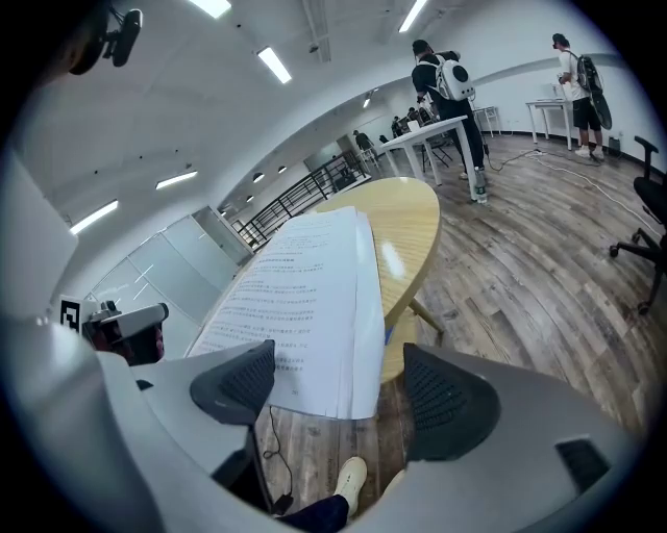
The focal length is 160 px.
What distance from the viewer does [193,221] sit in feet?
11.596

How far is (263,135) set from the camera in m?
3.248

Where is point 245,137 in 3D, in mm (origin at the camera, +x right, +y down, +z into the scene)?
(-2502, -3579, 3188)

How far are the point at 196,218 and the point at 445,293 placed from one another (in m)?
6.170

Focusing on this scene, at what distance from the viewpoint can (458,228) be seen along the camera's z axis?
41.63 inches

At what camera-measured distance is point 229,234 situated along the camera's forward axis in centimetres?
470.5

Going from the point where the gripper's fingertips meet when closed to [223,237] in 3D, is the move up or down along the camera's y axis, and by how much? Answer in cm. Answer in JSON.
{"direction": "up", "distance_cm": 112.5}

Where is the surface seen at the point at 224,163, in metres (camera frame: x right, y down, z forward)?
(-3.309, -3.099, 3.534)

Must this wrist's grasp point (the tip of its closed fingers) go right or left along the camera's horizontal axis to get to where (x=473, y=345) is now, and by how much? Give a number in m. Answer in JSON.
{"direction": "right", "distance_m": 0.615}

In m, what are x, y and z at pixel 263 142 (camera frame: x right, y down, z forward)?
(-2.020, -3.463, 3.365)

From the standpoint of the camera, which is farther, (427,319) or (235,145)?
(235,145)

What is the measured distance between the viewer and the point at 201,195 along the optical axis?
389.2 centimetres

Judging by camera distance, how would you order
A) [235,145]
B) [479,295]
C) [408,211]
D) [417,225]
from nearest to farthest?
[417,225] < [408,211] < [479,295] < [235,145]

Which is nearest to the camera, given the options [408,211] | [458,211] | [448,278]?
[408,211]

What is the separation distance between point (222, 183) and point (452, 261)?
591.2 centimetres

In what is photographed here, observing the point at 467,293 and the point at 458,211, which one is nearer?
the point at 467,293

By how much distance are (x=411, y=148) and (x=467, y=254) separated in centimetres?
86.5

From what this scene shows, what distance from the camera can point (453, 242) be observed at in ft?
3.280

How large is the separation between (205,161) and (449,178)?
5.955 m

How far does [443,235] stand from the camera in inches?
43.52

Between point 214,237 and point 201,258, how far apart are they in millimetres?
1255

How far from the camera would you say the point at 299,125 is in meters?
3.201

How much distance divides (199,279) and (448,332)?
15.952ft

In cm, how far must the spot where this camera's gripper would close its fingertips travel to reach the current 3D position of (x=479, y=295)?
94.0

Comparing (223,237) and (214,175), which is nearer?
(214,175)

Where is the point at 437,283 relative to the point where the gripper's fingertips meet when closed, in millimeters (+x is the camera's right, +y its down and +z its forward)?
(612, 32, 764)

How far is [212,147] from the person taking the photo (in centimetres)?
307.4
